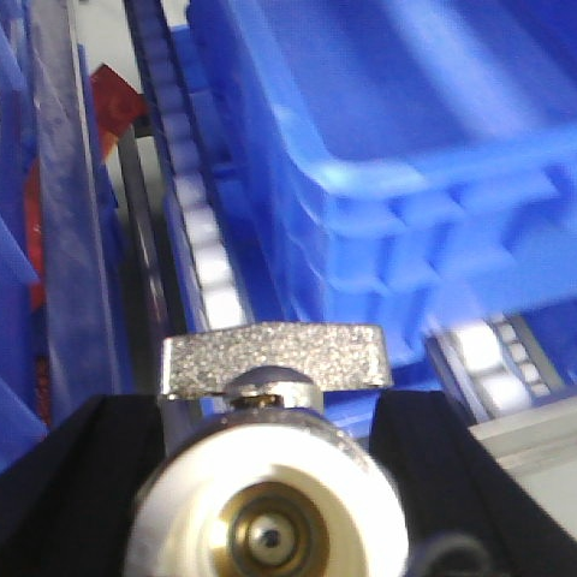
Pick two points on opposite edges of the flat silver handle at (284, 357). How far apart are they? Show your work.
Physical size ~ 4.7 cm
Edges: (162, 363), (386, 353)
Size in pixels = sqrt((386 - 162)**2 + (363 - 353)**2) = 224 px
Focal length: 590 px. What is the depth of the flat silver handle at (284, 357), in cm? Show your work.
Depth = focal length * physical size / size in pixels = 590 * 4.7 / 224 = 12.4 cm
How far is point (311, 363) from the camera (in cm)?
11.7
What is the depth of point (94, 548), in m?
0.071
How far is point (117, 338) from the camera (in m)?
0.355
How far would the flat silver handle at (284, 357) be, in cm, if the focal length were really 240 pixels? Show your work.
Depth = focal length * physical size / size in pixels = 240 * 4.7 / 224 = 5.0 cm
